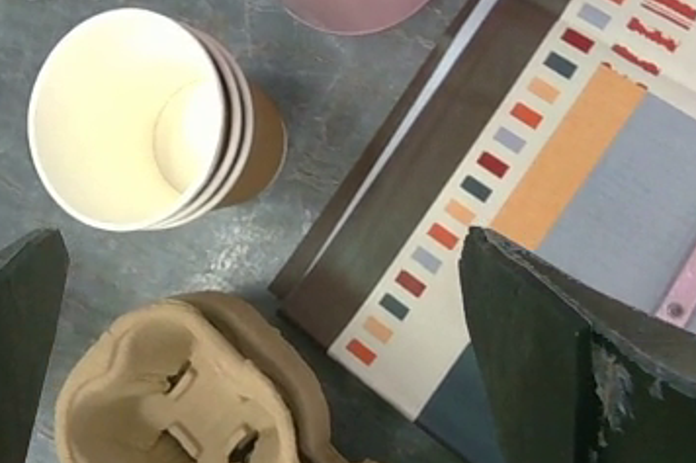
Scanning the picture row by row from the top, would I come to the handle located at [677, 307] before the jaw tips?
No.
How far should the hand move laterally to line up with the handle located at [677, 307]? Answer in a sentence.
The left-right offset of the handle located at [677, 307] with respect to the end effector is 7.0 inches to the right.
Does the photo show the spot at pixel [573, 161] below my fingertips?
No.
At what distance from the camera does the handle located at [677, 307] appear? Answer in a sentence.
Along the camera's viewing axis, the handle located at [677, 307] is 13.0 inches out.
